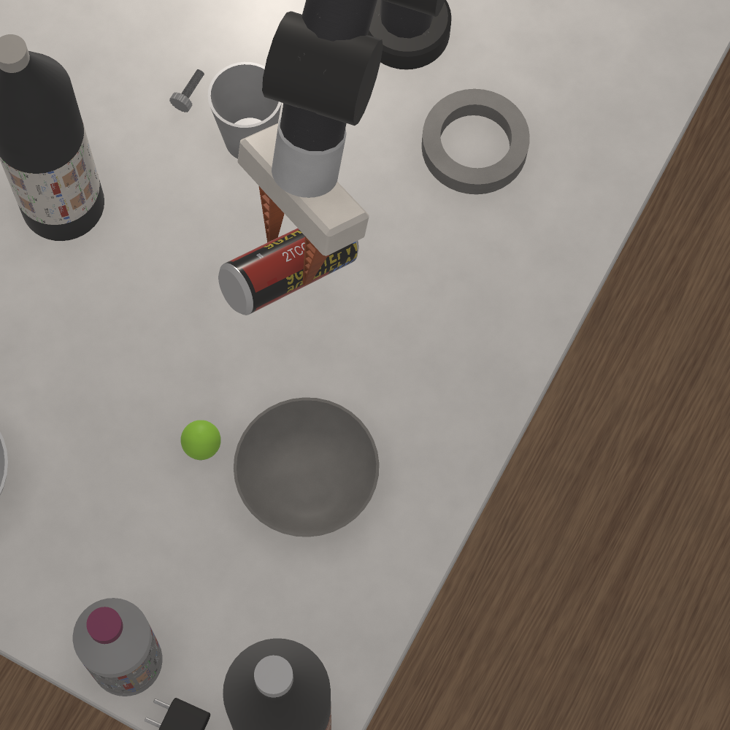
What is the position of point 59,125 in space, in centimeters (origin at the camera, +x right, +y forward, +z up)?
(-28.3, 157.1, 22.2)

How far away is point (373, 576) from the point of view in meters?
1.656

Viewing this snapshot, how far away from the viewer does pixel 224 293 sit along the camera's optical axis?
1.605 metres

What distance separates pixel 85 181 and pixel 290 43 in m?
0.387

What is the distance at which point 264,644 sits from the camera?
4.551 ft

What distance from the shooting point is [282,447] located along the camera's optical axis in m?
1.697

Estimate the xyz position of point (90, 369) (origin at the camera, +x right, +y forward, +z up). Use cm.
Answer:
(-28.0, 172.7, -0.4)

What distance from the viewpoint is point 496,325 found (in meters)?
1.750

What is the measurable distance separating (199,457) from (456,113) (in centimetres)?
47.0

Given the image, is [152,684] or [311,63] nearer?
[311,63]

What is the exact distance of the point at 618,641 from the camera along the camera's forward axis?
2.318 meters

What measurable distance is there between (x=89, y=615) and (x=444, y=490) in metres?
0.398

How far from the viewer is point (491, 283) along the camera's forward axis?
1.767 metres

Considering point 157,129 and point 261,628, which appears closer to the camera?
point 261,628

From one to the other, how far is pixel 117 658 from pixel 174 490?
23.6 cm

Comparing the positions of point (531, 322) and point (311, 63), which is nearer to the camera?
point (311, 63)

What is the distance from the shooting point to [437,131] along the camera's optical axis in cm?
180.1
